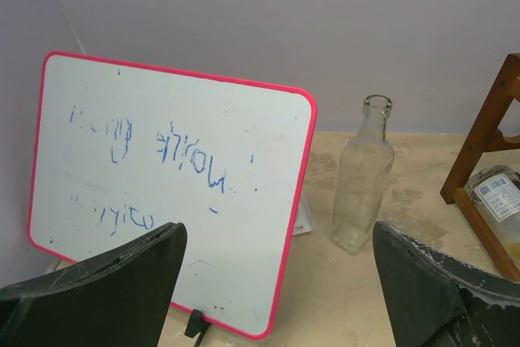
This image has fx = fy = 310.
From this view, does the bottle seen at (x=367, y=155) appear narrower than 120mm? (Y/N)
Answer:
Y.
Camera stays still; the bottle moves. Right or left to be horizontally centred?
Answer:
Left.
